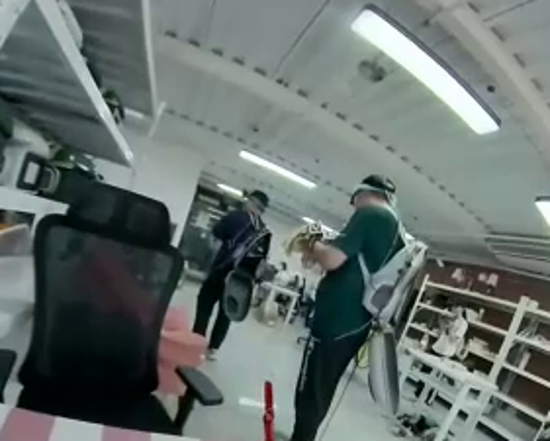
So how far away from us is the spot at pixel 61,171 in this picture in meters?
1.24 meters
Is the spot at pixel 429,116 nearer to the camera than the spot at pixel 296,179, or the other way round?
the spot at pixel 429,116
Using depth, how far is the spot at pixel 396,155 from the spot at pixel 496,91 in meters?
1.72 meters
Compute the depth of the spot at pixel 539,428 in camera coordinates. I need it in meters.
2.38 meters
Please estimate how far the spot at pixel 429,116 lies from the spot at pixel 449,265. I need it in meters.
3.25 meters
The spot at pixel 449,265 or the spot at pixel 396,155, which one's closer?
the spot at pixel 396,155
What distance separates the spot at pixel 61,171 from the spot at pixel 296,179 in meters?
3.77 meters
